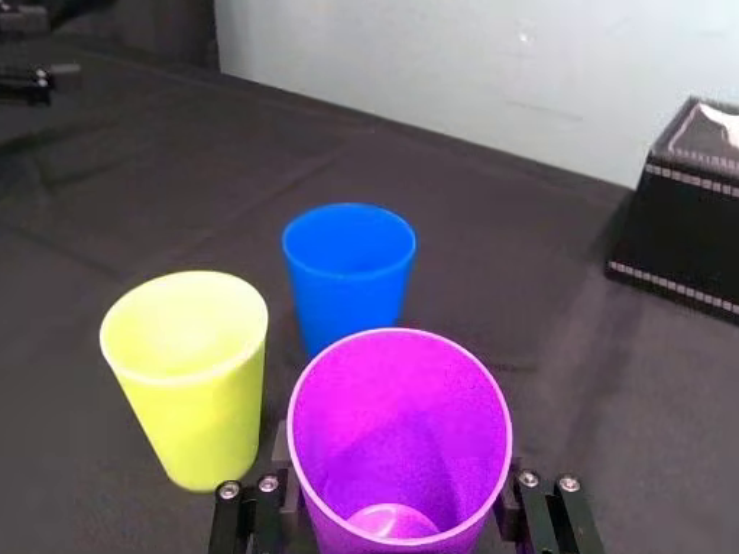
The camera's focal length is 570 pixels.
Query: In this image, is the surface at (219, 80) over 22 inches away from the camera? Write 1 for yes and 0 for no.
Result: 1
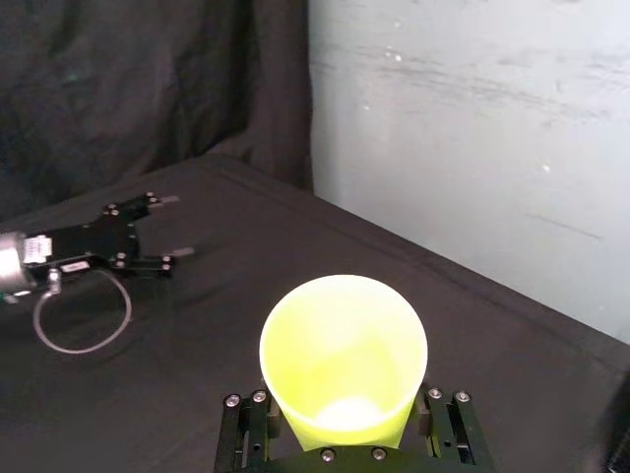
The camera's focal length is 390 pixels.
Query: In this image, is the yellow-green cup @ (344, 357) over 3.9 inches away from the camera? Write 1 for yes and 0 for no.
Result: 1
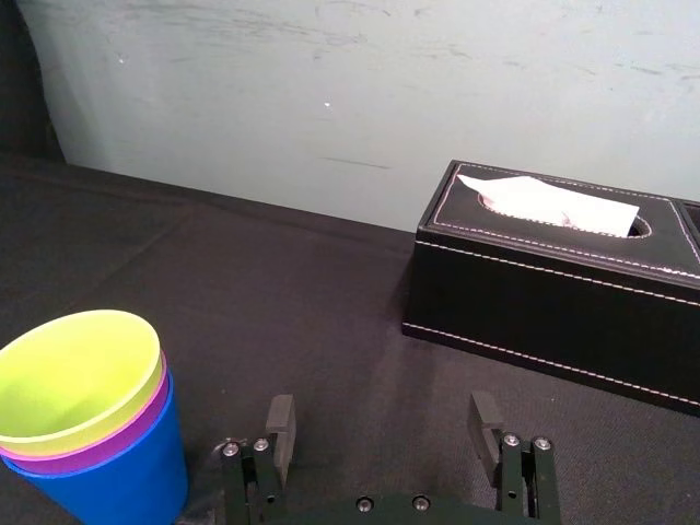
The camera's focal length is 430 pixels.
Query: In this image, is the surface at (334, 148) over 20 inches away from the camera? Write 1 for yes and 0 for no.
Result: 1
